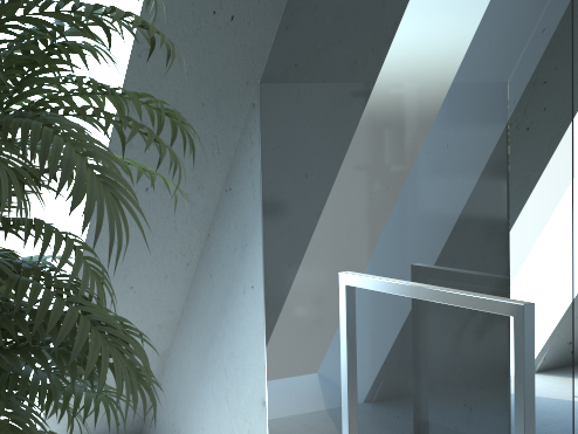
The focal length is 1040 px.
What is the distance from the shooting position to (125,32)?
2.86 m

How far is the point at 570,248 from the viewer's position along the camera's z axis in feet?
7.00

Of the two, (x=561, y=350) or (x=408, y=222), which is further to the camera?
(x=408, y=222)

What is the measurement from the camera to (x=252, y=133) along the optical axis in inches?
125

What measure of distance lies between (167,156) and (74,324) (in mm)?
1661

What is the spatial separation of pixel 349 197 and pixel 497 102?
598 millimetres

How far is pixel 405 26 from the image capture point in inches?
99.4

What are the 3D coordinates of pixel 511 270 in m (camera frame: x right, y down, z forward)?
(0.48, 0.12, 2.28)

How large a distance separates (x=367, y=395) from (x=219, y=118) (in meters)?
0.96

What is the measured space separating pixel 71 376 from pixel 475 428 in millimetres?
1130

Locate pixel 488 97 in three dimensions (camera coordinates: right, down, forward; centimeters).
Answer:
(43, -26, 230)

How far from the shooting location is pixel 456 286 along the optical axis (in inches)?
95.6

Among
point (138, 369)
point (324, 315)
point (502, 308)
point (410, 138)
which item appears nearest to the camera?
point (138, 369)

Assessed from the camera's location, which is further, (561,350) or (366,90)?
(366,90)

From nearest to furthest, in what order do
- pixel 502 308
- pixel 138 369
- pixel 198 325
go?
pixel 138 369 < pixel 502 308 < pixel 198 325

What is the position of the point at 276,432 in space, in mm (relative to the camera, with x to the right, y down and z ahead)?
(-38, 657, 3164)

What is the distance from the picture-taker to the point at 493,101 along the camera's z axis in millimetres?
2292

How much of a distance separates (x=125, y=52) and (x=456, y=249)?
109 cm

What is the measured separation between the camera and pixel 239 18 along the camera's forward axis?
9.63 feet

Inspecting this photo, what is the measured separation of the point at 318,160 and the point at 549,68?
865mm

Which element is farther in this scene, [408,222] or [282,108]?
[282,108]

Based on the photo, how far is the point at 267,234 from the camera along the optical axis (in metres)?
3.14

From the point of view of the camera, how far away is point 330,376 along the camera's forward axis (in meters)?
2.90
